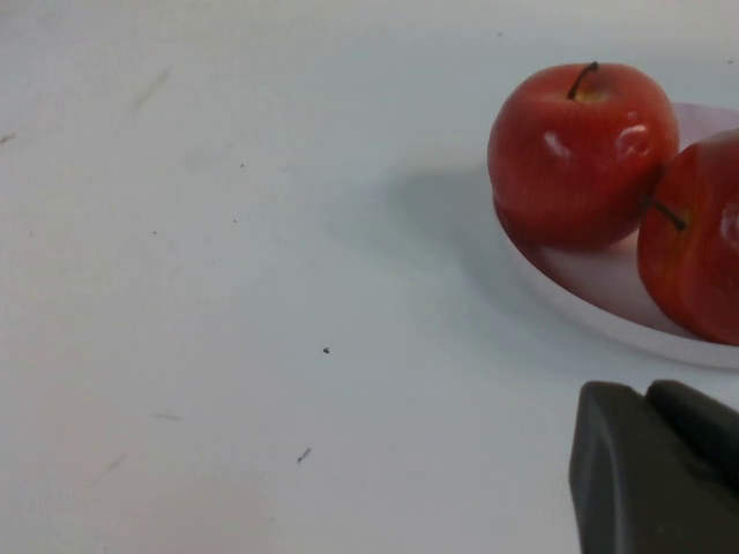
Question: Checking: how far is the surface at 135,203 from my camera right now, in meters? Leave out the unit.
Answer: 0.382

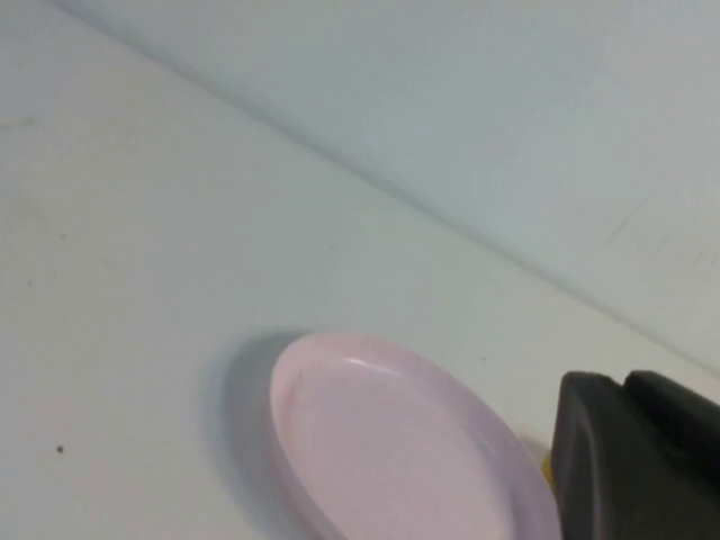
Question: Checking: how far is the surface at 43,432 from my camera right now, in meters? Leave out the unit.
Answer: 0.280

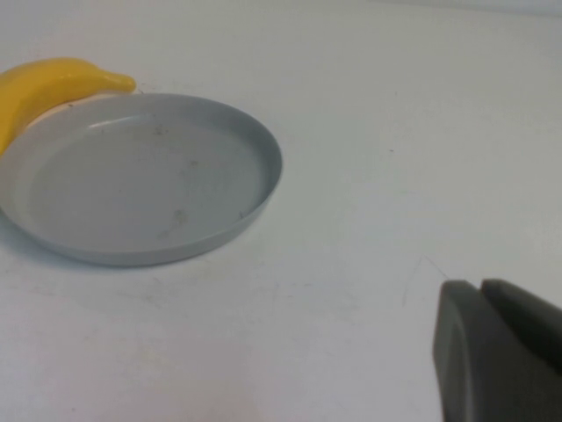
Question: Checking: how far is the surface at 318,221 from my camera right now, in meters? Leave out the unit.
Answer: 0.343

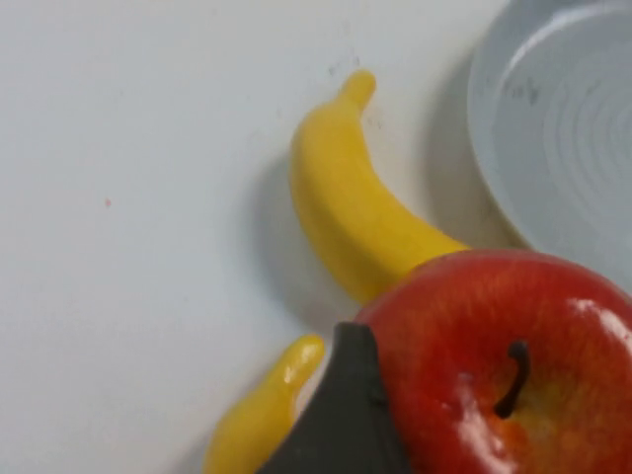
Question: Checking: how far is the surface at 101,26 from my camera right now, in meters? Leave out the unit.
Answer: 0.332

